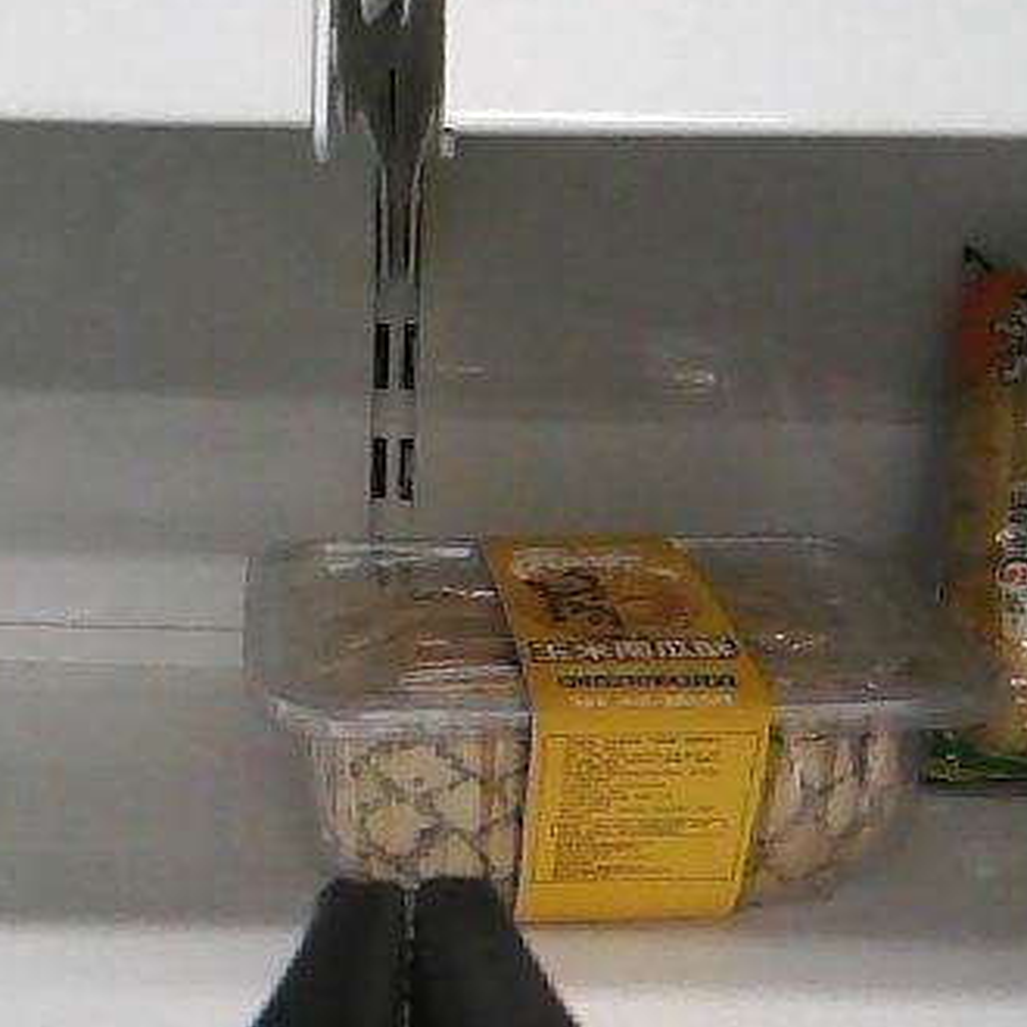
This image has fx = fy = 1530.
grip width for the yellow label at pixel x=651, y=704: 0.072 m
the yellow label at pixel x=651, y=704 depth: 0.460 m
